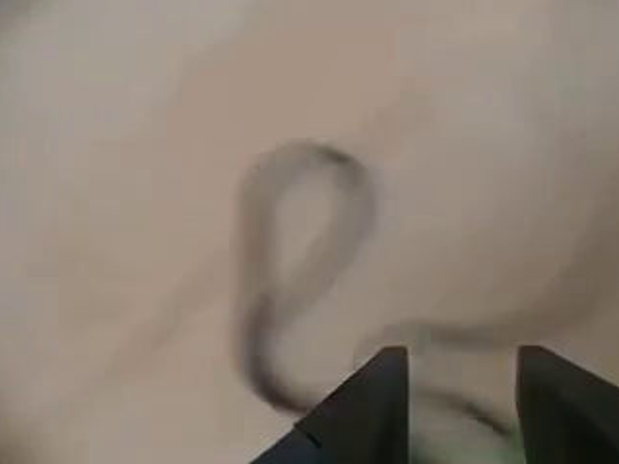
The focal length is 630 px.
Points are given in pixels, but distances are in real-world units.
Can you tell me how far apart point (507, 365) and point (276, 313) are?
0.065 metres

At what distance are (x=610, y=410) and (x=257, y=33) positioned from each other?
13.9cm

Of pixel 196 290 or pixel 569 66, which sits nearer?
pixel 569 66

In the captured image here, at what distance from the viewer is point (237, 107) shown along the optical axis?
18.2cm

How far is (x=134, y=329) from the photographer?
7.80 inches

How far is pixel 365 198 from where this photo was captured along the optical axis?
168 mm

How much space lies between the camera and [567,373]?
8.7 cm

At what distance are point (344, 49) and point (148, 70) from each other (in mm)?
59

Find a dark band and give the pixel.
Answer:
(303, 270)

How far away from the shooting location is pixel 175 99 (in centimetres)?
18.9

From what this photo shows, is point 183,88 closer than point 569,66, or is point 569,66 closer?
point 569,66

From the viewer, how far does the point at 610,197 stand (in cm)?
14.4

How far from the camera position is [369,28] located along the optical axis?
16.6cm

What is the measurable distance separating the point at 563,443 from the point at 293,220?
10.9 centimetres

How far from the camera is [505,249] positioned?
15.4cm

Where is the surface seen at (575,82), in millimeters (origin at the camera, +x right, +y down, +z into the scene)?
(64, -36, 146)

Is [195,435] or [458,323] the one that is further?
[195,435]

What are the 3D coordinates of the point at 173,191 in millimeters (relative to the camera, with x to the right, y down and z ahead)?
(-38, -11, 191)
